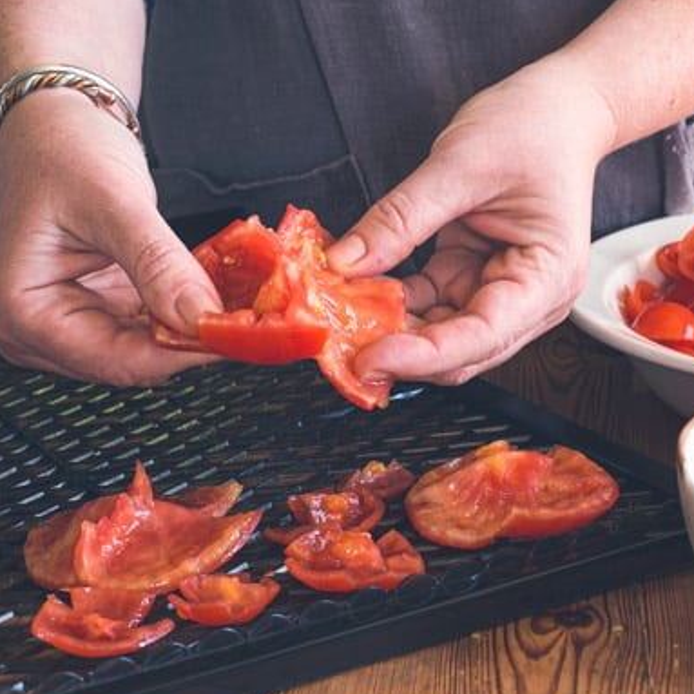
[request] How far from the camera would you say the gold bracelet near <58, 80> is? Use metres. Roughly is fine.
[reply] I'd estimate 1.10 metres.
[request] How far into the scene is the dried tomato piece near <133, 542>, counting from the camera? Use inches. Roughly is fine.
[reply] It's 37 inches away.
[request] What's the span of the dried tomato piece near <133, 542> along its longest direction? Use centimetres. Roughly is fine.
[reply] Somewhere around 9 centimetres.
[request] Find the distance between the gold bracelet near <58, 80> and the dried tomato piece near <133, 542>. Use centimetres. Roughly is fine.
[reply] Close to 26 centimetres.
